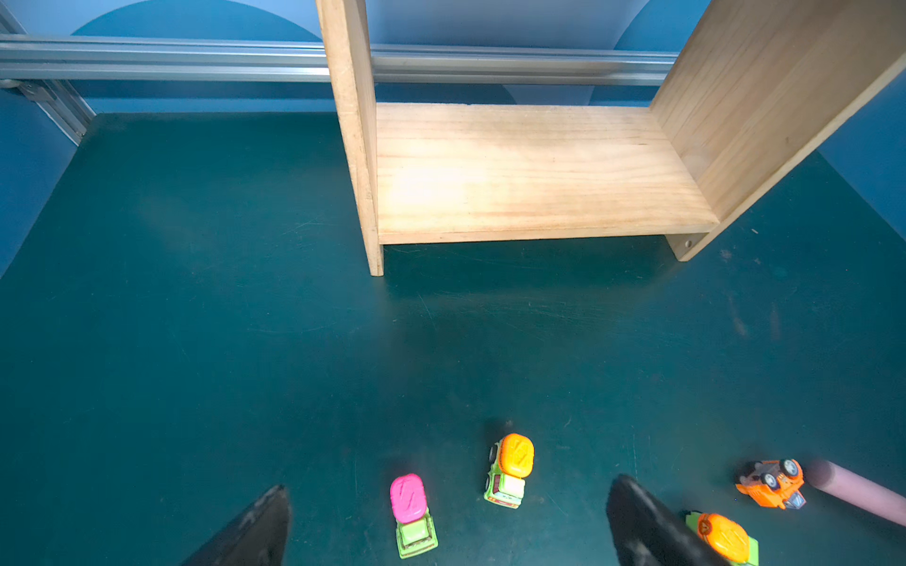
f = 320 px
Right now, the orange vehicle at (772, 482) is 344 millimeters from the gripper tips.
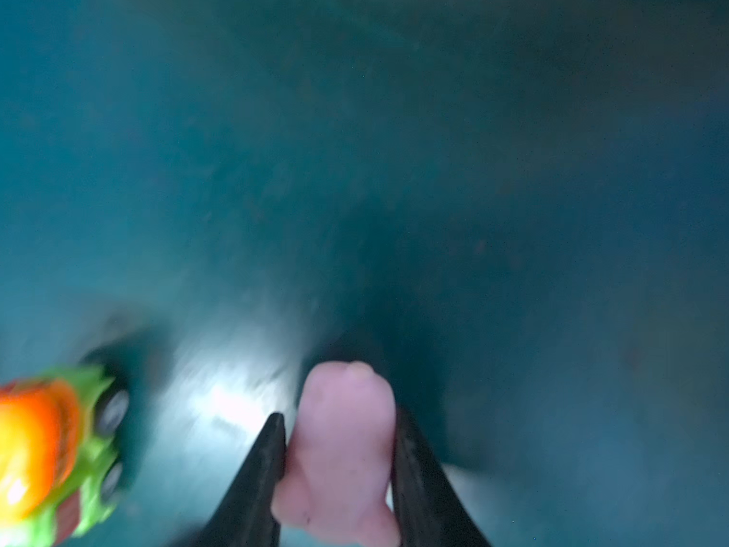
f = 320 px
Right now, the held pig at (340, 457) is 18 millimeters from the gripper tips.
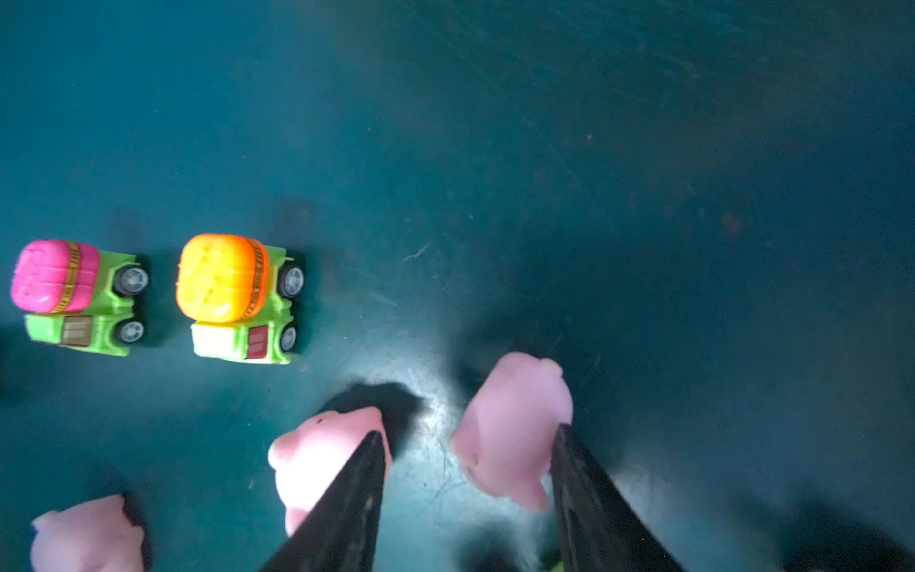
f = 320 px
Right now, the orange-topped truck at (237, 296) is 89 millimeters from the gripper tips.
